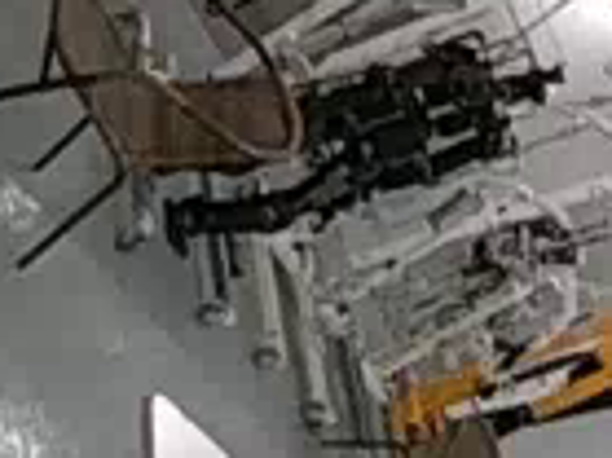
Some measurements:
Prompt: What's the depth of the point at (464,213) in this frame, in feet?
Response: 17.6 feet.

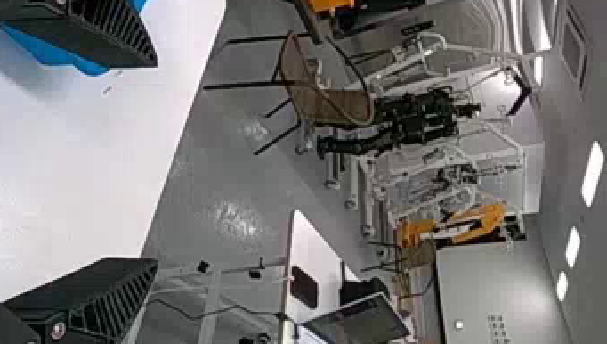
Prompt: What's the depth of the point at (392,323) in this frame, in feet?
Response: 3.6 feet.

